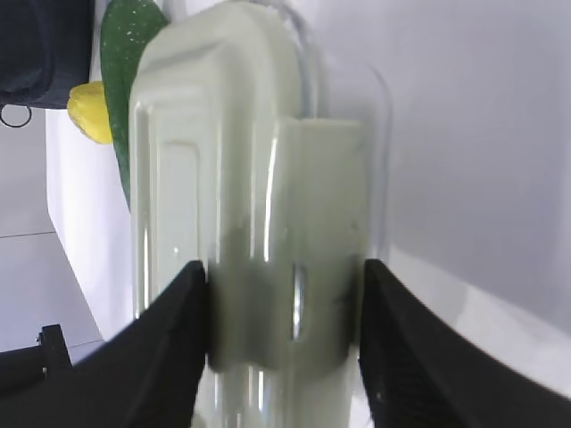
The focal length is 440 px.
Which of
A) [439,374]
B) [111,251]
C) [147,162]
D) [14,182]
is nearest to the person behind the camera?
[439,374]

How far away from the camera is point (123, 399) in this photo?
0.062 meters

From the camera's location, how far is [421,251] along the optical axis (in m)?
0.133

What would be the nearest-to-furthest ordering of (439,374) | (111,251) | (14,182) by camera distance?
(439,374)
(111,251)
(14,182)

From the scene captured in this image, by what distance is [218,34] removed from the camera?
109mm

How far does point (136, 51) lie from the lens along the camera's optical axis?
0.876 ft

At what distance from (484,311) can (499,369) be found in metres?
0.052

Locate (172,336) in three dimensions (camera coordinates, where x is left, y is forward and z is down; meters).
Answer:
(0.022, 0.083, 0.026)

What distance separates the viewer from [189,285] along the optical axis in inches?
4.02

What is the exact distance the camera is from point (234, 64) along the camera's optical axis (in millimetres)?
102

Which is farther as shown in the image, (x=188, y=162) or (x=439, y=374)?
(x=188, y=162)

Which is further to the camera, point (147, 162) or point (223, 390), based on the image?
point (147, 162)

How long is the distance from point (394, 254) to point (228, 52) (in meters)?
0.081

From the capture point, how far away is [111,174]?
0.397m

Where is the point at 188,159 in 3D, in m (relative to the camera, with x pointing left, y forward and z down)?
(0.028, 0.124, -0.011)

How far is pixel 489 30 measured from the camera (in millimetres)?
112

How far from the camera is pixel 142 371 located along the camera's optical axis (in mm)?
71

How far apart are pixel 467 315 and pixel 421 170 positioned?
0.141 feet

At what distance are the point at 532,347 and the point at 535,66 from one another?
0.224ft

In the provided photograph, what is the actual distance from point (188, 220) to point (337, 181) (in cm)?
5.1

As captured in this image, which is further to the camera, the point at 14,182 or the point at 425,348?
the point at 14,182

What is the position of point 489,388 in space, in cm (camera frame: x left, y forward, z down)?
(-3.0, 6.5, 2.8)
